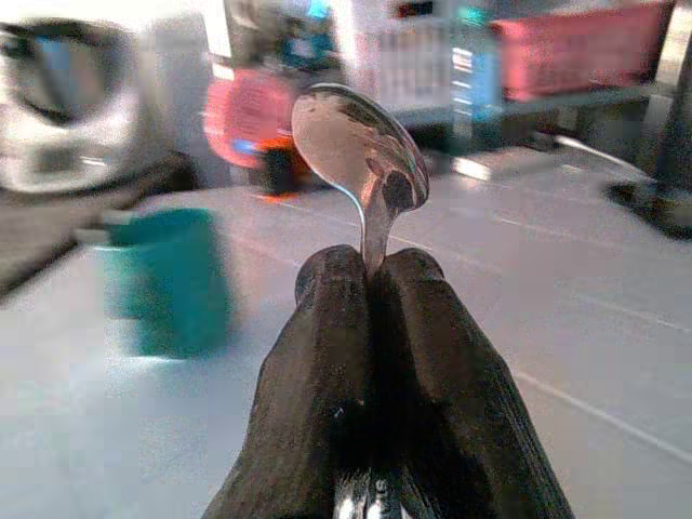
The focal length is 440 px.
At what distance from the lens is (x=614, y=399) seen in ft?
0.767

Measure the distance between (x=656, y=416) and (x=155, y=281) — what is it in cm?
28.4

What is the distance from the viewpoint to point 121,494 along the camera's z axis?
0.216 m

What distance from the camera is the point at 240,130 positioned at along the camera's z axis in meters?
0.689

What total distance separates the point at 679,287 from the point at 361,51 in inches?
21.12

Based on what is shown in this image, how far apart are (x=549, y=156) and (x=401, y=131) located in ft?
2.014

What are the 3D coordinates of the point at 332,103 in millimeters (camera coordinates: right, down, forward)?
(-3, -43, 125)

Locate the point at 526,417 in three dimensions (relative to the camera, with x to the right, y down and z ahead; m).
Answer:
(0.026, 0.023, 0.062)

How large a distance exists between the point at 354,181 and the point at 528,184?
54.1 centimetres

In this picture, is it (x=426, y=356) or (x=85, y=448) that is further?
(x=85, y=448)

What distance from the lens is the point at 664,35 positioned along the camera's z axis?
705 millimetres

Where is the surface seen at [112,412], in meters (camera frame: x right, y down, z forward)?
(-0.142, 0.099, 0.271)

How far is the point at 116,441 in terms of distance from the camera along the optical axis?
0.816 feet

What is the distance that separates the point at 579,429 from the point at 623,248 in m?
0.246

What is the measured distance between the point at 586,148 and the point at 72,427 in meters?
0.674

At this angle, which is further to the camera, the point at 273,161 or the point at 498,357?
the point at 273,161

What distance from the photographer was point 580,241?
419 mm

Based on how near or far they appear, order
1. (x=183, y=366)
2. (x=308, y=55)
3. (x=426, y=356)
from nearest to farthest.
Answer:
(x=426, y=356) → (x=183, y=366) → (x=308, y=55)

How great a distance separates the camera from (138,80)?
0.866 metres

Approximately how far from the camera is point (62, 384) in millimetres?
302

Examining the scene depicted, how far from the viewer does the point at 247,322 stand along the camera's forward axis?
0.347m

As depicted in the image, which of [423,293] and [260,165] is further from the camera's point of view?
[260,165]

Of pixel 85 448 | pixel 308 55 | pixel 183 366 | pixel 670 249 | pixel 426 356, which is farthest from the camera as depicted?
pixel 308 55
